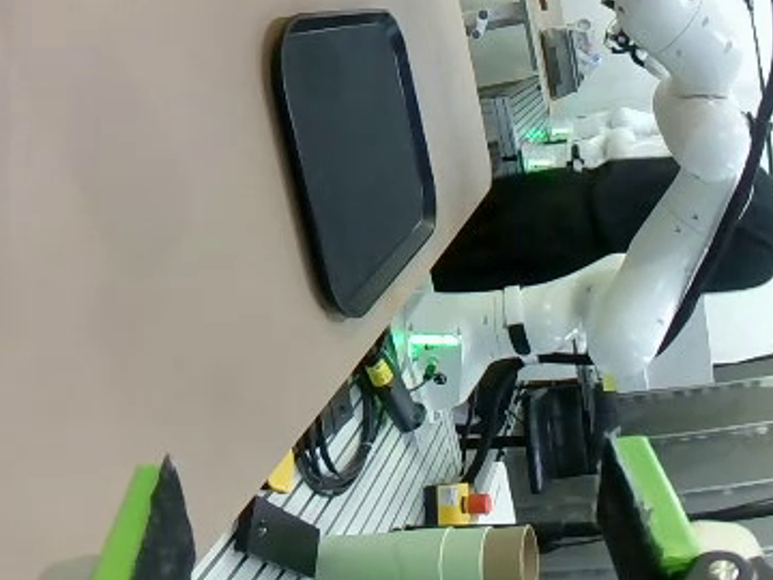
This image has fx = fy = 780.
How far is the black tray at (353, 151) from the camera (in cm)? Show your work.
Real size: about 26.6 cm
Opposite edges: (326, 14), (386, 291)
Size in the image = sqrt((386 - 326)^2 + (291 - 14)^2) = 283 px
Depth = focal length * real size / size in the image = 780 * 26.6 / 283 = 73.3 cm
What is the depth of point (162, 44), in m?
0.458
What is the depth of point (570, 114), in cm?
290.2
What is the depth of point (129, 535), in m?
0.105
